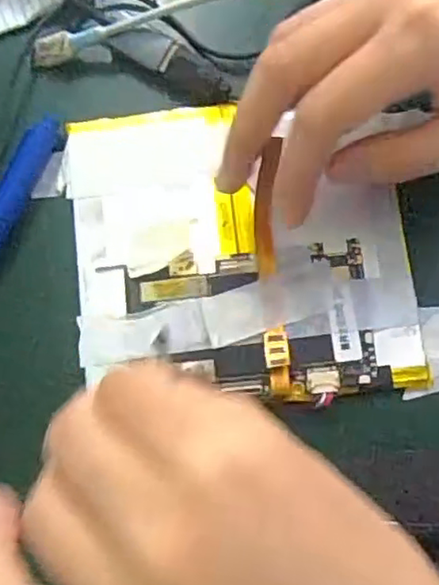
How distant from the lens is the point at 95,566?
0.125 metres

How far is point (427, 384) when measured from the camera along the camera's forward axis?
23.0cm

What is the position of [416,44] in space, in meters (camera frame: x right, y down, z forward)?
(0.057, -0.071, 0.185)

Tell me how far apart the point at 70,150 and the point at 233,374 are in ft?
0.383

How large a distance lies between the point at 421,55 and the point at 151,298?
124mm

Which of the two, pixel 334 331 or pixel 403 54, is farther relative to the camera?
pixel 334 331

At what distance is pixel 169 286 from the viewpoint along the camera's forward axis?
243 mm

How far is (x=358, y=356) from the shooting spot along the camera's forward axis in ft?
0.754

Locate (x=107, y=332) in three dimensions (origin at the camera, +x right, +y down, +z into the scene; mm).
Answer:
(-44, 16, 240)

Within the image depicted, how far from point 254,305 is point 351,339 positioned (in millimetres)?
39

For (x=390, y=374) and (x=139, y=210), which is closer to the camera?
(x=390, y=374)

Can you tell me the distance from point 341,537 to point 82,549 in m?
0.056

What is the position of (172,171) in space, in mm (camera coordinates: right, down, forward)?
(-19, -49, 258)

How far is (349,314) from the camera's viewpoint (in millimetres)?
235

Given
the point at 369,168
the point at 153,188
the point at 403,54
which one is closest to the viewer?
the point at 403,54

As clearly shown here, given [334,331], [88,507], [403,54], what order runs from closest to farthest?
[88,507], [403,54], [334,331]

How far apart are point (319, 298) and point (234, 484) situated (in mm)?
127

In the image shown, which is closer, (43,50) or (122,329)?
(122,329)

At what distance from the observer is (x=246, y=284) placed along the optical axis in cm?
24.1

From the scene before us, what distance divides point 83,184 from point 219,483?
6.74 inches

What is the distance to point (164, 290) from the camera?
0.242 m

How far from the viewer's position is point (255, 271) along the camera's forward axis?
0.242 metres

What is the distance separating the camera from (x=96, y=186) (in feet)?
0.848
